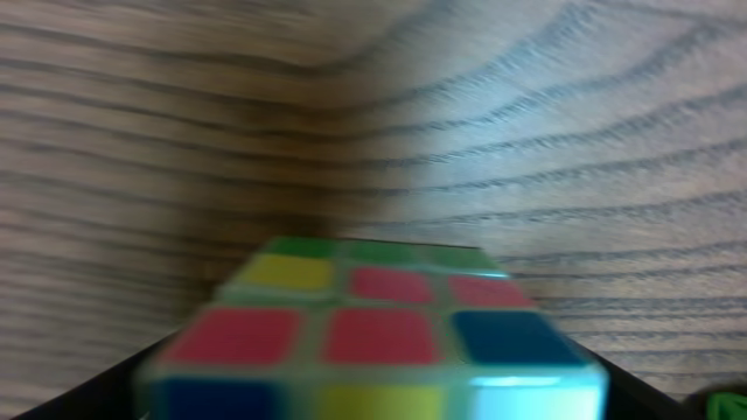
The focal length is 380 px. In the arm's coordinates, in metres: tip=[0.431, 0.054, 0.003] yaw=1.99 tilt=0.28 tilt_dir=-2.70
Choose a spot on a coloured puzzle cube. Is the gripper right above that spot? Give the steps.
Coloured puzzle cube: pixel (354, 330)
Going straight down, the gripper lands at: (372, 325)
Offset right in the picture ≈ -0.002 m
Offset up in the picture ≈ 0.023 m
Picture right, in the arm's axes = (cos(yaw), sin(yaw)) = (cos(1.99), sin(1.99)) = (-0.407, 0.913)
Picture up, in the arm's axes = (-sin(yaw), cos(yaw)) = (-0.913, -0.407)
Move = offset right × picture right + offset up × picture up = -0.002 × (-0.407, 0.913) + 0.023 × (-0.913, -0.407) = (-0.020, -0.011) m
Target = tip + move = (0.431, 0.054) + (-0.020, -0.011) = (0.411, 0.043) m
Length of the move = √((-0.020)² + (-0.011)²) = 0.023 m
Lined up (within 0.02 m)? 0.023 ≥ 0.02, so no
